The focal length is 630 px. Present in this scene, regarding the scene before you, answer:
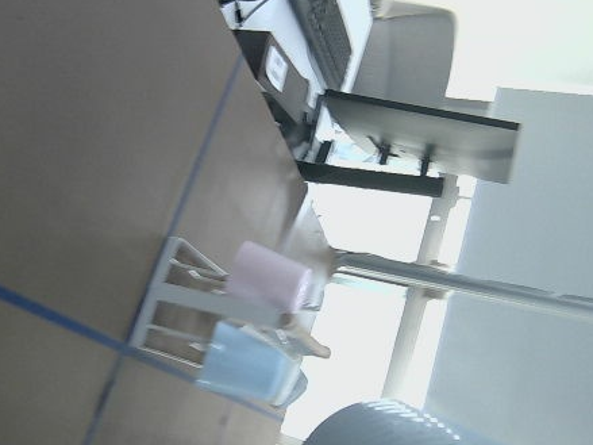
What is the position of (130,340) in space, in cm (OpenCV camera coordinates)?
(-16.9, 12.0, 62.9)

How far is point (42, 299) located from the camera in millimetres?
506

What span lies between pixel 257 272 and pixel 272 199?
0.629ft

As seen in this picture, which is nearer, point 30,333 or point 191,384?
point 30,333

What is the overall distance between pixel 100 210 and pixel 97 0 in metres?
0.178

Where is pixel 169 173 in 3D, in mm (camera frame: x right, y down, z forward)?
(-133, -51, 651)

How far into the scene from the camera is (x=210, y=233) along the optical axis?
2.453 ft

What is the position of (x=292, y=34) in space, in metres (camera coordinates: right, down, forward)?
(-0.008, -0.330, 1.112)

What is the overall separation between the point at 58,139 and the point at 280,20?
0.648 meters

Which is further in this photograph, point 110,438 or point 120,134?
point 110,438

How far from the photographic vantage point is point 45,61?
1.545ft

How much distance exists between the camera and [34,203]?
0.481 meters

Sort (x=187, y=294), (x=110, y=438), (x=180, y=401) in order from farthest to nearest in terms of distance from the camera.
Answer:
1. (x=180, y=401)
2. (x=187, y=294)
3. (x=110, y=438)

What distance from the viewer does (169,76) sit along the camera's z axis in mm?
624

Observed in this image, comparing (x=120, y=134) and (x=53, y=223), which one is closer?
(x=53, y=223)

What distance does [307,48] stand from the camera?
117.7cm

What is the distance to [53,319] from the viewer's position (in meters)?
0.521

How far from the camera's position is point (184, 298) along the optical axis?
68.1 cm

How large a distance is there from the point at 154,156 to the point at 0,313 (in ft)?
0.729

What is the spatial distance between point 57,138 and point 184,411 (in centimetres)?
40.5

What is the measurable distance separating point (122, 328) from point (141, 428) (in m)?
0.133

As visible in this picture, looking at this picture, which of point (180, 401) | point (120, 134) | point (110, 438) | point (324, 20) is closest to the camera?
point (120, 134)

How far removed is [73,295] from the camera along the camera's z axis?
540mm
